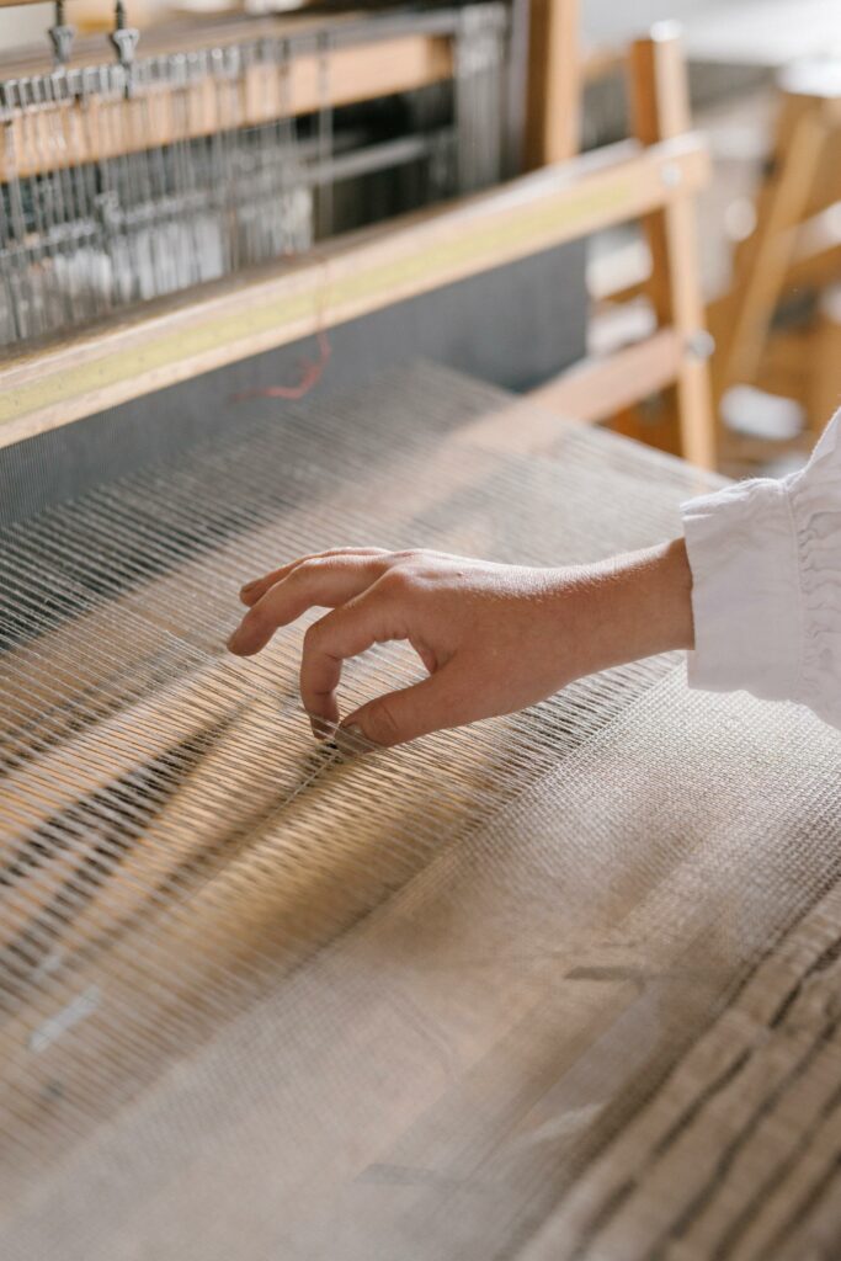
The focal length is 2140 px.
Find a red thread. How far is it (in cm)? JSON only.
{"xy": [305, 379], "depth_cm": 128.6}
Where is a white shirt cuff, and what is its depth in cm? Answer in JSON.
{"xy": [744, 591], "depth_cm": 95.8}
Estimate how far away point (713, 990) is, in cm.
87.4
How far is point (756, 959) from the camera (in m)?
0.886
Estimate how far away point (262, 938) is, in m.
0.886
